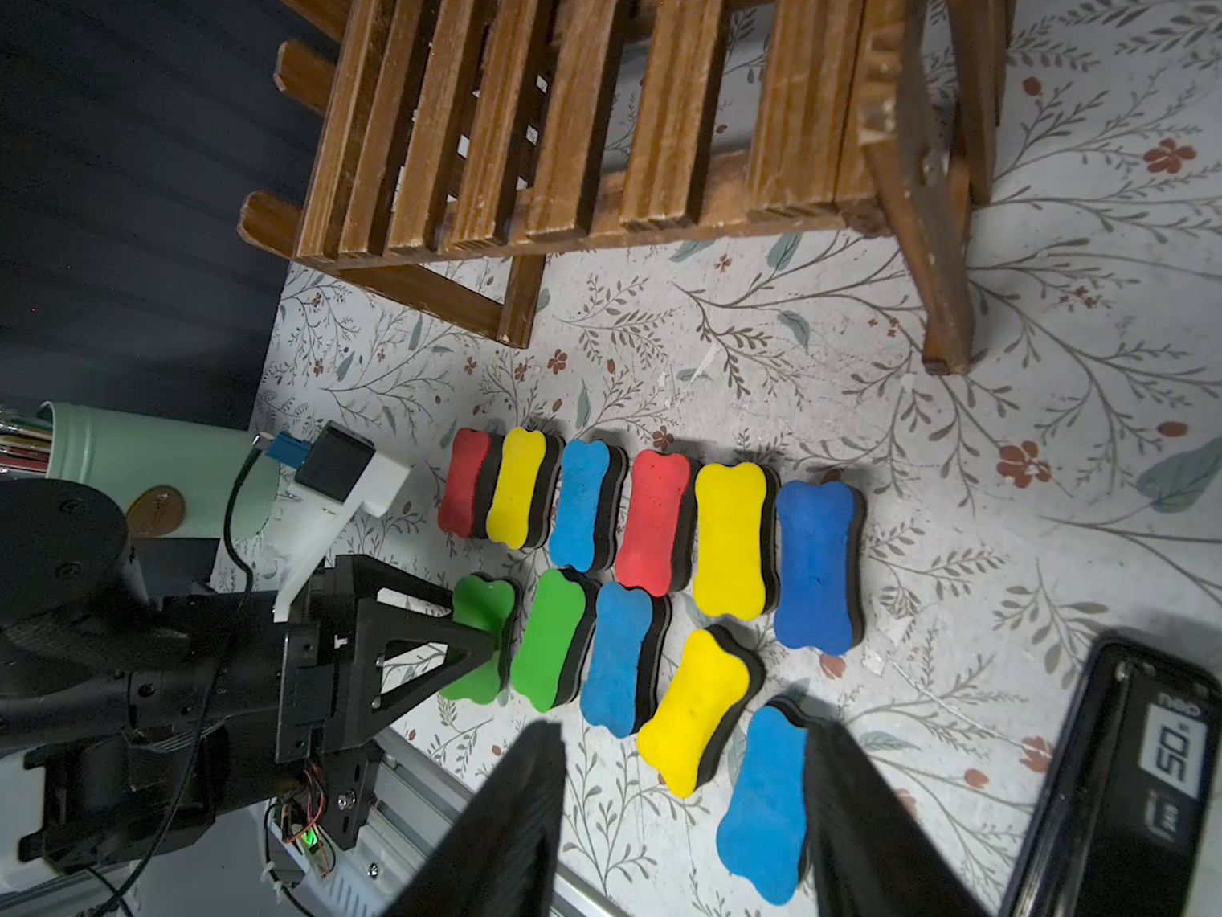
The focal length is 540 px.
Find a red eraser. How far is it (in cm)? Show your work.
Location: (656, 539)
Edge pixels: (626, 519), (690, 529)
Span in the image = sqrt((690 - 626)^2 + (529 - 519)^2) = 65 px
Real span ≈ 3.7 cm
Depth = focal length * real span / span in the image = 540 * 3.7 / 65 = 30.7 cm
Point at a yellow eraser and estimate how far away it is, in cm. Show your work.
Location: (737, 493)
Edge pixels: (698, 540), (770, 542)
Span in the image = sqrt((770 - 698)^2 + (542 - 540)^2) = 72 px
Real span ≈ 3.7 cm
Depth = focal length * real span / span in the image = 540 * 3.7 / 72 = 27.8 cm
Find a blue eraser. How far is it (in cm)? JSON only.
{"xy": [763, 827], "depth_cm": 24.0}
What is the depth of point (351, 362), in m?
0.52
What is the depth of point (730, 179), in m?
0.15
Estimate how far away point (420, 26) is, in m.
0.24
